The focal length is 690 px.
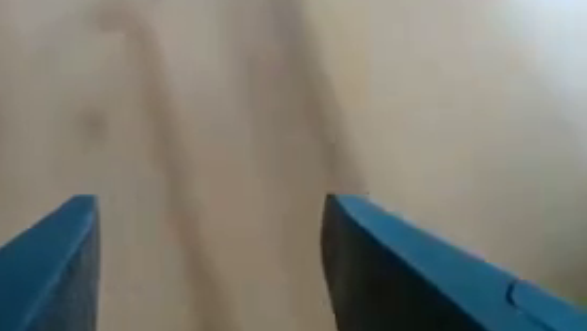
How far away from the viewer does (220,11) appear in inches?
18.60

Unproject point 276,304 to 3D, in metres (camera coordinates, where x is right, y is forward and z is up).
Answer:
(-0.011, 0.394, -0.075)

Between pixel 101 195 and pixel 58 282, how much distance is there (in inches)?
12.87

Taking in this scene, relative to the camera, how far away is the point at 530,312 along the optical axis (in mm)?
76

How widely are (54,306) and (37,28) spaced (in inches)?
15.48

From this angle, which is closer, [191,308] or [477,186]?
[477,186]

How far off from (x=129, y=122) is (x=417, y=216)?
208 millimetres

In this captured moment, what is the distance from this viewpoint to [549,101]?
1.030 feet

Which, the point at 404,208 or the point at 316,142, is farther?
the point at 316,142

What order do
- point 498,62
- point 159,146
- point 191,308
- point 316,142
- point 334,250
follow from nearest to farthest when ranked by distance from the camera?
1. point 334,250
2. point 498,62
3. point 191,308
4. point 159,146
5. point 316,142

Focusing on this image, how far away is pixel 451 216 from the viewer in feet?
0.901

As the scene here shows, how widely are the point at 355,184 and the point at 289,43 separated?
227 mm

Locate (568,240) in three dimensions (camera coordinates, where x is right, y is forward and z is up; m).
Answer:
(0.100, 0.285, -0.027)

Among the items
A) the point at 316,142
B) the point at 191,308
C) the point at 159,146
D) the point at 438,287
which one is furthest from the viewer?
the point at 316,142

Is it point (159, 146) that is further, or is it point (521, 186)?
point (159, 146)

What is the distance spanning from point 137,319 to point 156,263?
0.106ft

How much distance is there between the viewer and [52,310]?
7.1 centimetres

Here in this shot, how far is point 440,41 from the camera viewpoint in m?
0.313

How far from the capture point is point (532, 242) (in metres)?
0.280

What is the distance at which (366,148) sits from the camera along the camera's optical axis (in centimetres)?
27.8

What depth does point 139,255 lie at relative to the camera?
382mm

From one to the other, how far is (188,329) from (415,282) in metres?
0.304

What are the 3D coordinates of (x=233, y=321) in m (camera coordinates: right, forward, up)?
(-0.033, 0.382, -0.083)
